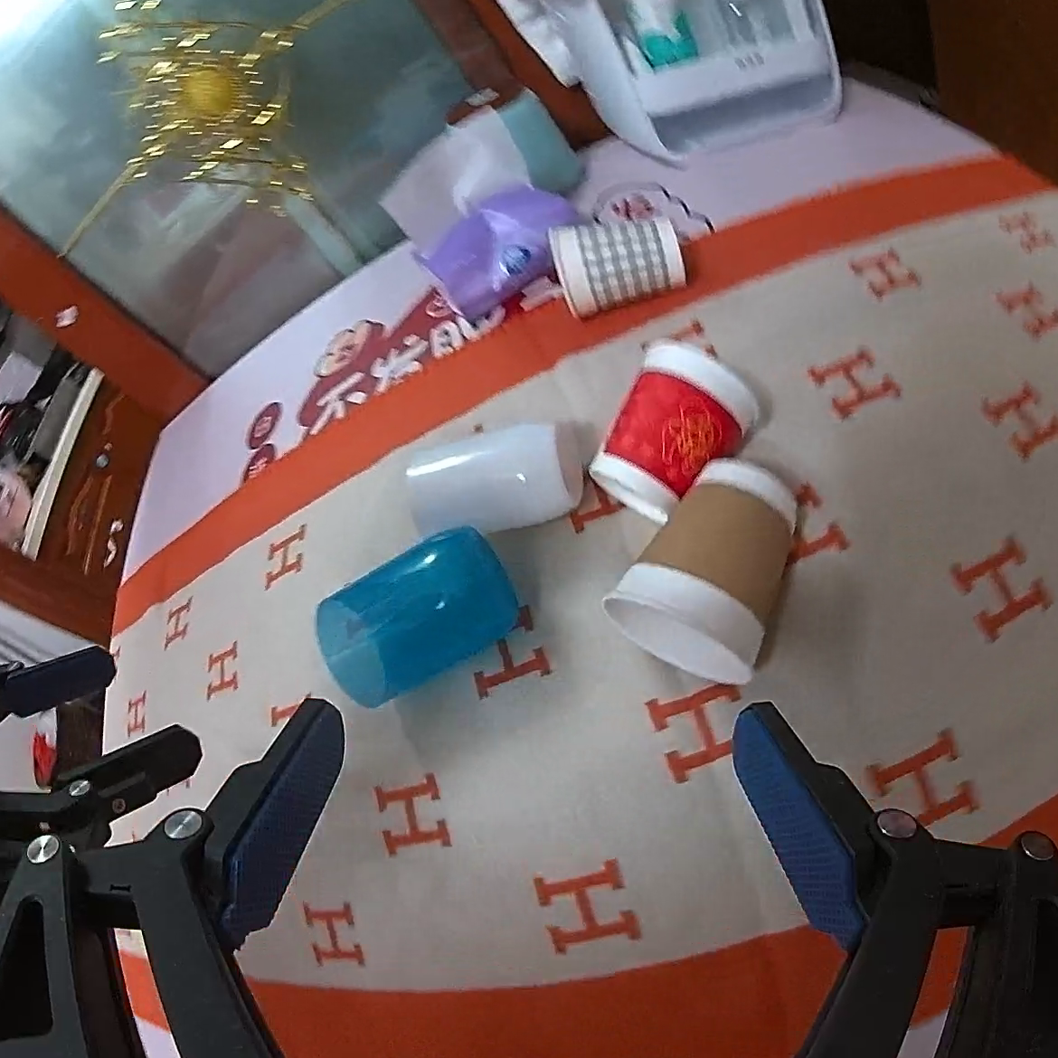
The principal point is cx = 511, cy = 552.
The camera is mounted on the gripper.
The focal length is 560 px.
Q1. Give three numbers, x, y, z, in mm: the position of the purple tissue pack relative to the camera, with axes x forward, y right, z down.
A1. (430, -40, -274)

